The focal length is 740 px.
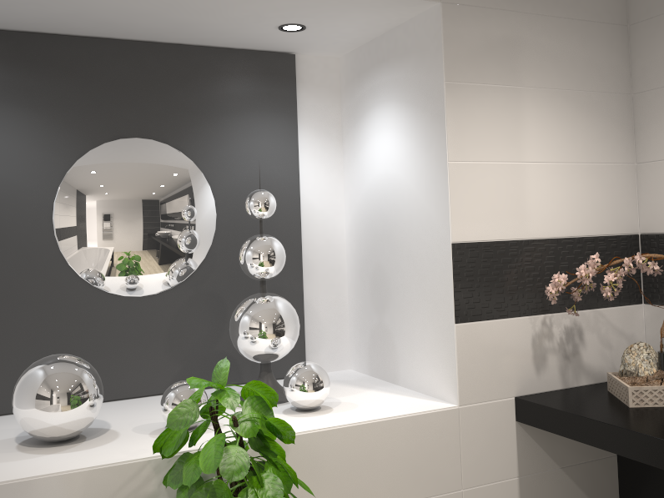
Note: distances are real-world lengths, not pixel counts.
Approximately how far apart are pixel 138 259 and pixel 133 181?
30cm

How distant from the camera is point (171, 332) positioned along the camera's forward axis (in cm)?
297

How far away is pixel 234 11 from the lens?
2.57 m

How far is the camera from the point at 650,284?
288cm

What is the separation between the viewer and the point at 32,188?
2755mm

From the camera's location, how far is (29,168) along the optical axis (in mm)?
2750

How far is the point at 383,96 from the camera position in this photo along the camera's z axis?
9.62 feet

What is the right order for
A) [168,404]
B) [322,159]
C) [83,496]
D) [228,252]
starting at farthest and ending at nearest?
[322,159], [228,252], [168,404], [83,496]

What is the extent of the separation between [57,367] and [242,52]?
1.49 meters

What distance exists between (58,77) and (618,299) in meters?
2.30

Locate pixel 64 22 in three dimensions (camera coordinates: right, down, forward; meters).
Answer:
(-0.96, -0.81, 2.64)

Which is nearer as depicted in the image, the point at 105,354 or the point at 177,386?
the point at 177,386

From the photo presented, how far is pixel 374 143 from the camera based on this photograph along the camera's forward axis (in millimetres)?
3023

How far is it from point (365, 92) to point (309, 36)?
0.34 m

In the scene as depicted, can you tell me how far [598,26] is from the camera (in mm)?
2824

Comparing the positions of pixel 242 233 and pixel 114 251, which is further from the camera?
pixel 242 233

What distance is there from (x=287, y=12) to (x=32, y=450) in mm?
1640

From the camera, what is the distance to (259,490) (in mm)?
1923

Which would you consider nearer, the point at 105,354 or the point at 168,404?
the point at 168,404

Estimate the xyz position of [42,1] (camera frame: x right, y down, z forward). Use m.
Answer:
(-0.95, -0.81, 2.41)

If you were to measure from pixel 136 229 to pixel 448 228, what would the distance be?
119 cm

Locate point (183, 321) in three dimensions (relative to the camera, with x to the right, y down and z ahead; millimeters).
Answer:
(-590, 286, 2986)

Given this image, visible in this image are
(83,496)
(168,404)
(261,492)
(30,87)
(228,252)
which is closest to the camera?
(261,492)
